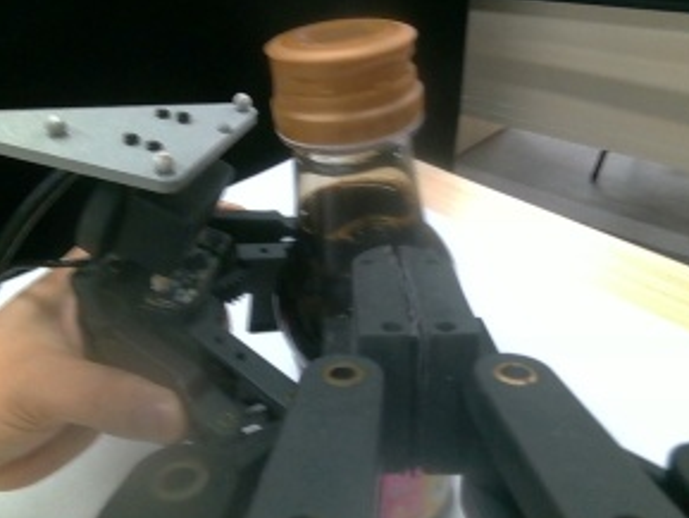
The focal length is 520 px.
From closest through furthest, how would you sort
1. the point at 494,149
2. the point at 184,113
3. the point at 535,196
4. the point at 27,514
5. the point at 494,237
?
1. the point at 184,113
2. the point at 27,514
3. the point at 494,237
4. the point at 535,196
5. the point at 494,149

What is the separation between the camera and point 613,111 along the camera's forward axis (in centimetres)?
135.7

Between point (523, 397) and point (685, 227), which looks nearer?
point (523, 397)

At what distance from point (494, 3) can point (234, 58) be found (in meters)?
0.834

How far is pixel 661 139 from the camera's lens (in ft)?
4.276

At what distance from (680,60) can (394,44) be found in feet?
4.493

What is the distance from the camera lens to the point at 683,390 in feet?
1.015

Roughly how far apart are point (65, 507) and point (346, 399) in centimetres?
30.8

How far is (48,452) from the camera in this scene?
197 mm

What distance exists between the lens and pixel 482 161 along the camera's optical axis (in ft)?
6.391

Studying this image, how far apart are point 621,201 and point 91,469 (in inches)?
66.93

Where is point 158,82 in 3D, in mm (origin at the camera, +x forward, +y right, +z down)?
(932, -334, -317)

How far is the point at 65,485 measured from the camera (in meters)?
0.307

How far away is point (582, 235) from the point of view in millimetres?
479

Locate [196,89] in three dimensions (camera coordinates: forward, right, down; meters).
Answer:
(0.982, -0.280, -0.321)

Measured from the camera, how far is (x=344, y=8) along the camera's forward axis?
110.9 centimetres

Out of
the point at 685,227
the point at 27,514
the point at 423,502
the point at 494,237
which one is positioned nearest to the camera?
the point at 423,502

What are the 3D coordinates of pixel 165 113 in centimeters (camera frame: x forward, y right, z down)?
(16.3, -5.6, -4.6)

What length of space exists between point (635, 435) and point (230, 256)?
24.8 cm

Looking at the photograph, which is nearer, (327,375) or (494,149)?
(327,375)

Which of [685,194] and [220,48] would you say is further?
[685,194]

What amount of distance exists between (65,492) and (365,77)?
11.96 inches

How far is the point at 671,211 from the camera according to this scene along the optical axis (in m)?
1.558
